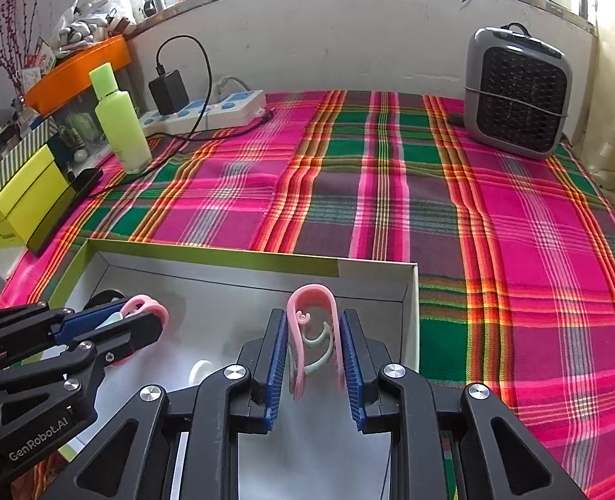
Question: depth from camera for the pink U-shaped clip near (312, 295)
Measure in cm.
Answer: 12.2

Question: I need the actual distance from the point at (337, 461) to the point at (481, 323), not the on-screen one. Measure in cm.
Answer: 10.5

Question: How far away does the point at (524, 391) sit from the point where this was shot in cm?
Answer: 10.0

